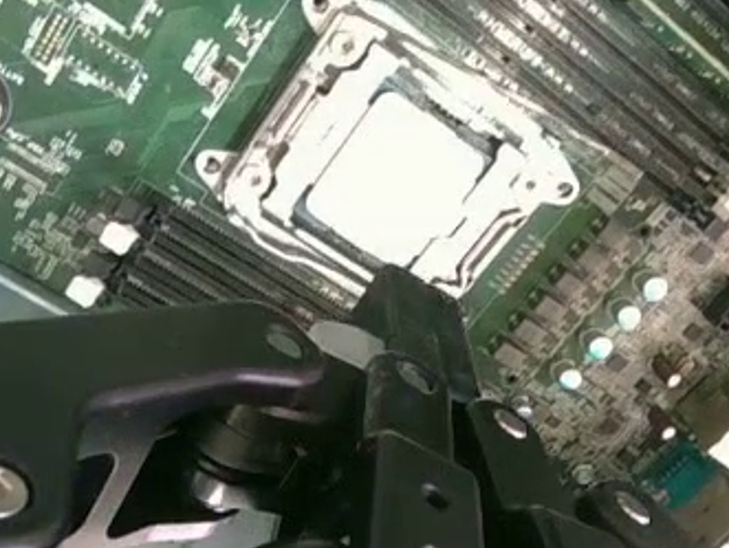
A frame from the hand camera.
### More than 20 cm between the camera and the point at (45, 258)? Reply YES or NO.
YES

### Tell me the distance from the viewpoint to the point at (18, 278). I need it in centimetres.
27.4 cm

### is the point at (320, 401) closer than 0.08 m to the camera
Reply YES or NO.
NO

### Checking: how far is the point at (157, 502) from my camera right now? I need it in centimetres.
10.7 cm

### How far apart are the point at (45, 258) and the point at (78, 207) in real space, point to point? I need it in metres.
0.021 m

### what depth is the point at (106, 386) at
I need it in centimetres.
9.0 cm

